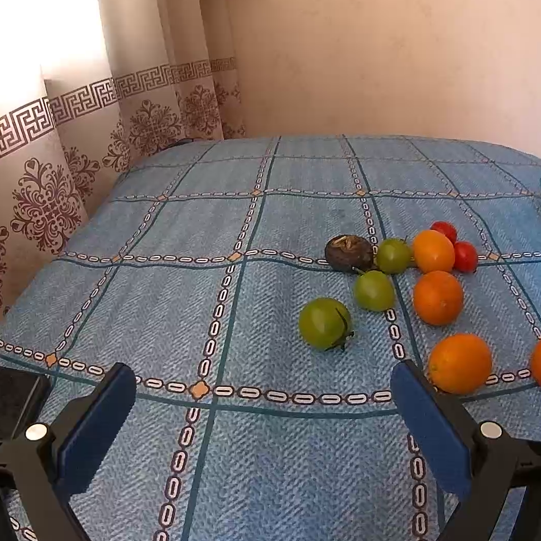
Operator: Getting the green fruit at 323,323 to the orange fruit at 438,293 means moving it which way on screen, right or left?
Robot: right
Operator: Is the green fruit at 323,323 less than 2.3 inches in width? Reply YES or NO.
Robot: YES
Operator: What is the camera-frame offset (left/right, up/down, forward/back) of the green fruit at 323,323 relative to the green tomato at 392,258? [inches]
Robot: left: 2.7 inches, then down: 1.7 inches, then back: 2.2 inches
